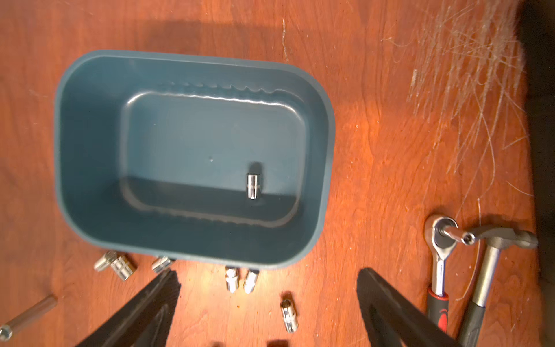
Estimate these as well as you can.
Prompt: I need the approach-axis distance from the fingertips to the small socket near (288,308). Roughly is fine. Use a full sentence.
Response: In the pointing direction, the distance still to close between the jaws and the small socket near (288,308) is 0.08 m.

Prompt: I need the approach-axis distance from the fingertips to the hammer near (500,235). Roughly is fine. Use a full sentence.
Response: In the pointing direction, the distance still to close between the jaws and the hammer near (500,235) is 0.10 m.

Prompt: Estimate the left/right move needed to align the gripper with the hammer near (500,235). Roughly is fine. Use a full sentence.
Response: The lateral offset of the hammer near (500,235) from the gripper fingertips is 0.24 m right.

Prompt: Give the up/down error between the gripper's forward axis and the small socket near (288,308), measured in the wrist camera view. Roughly is fine. Use a full sentence.
Response: To bring the jaws onto the small socket near (288,308) vertically in the wrist view, the gripper should travel 0.15 m down.

Prompt: What's the lateral misalignment of the small socket near (288,308) relative to the jaws? Roughly is fine. Use a full sentence.
Response: Seen from the wrist camera, the small socket near (288,308) is offset from the fingertips by 0.02 m right.

